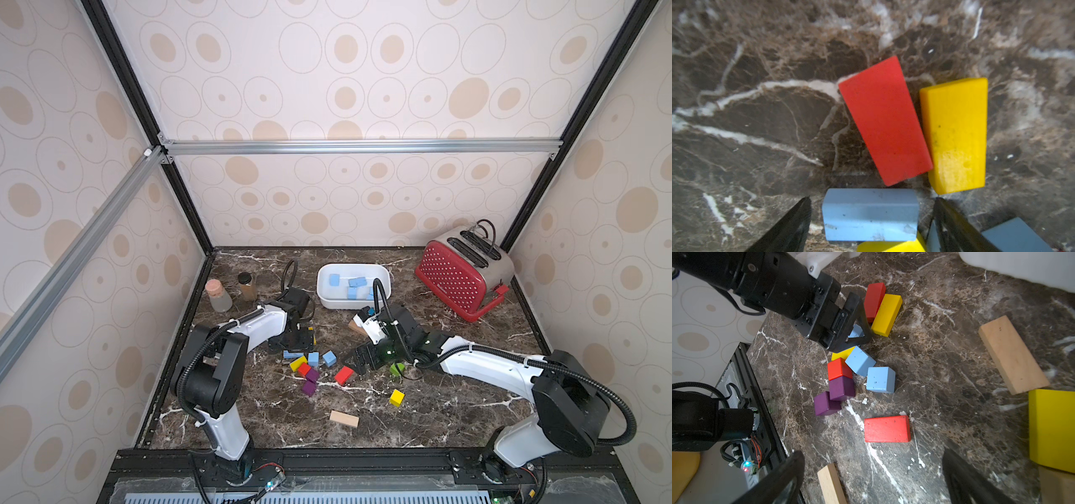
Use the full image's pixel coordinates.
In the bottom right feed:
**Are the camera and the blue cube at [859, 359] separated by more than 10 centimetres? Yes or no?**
Yes

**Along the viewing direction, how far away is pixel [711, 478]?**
39.3 centimetres

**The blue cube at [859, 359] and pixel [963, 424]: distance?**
14.9 centimetres

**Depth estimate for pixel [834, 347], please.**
17.1 centimetres

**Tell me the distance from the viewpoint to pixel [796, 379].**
31.3 centimetres

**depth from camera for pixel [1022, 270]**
14.5 centimetres

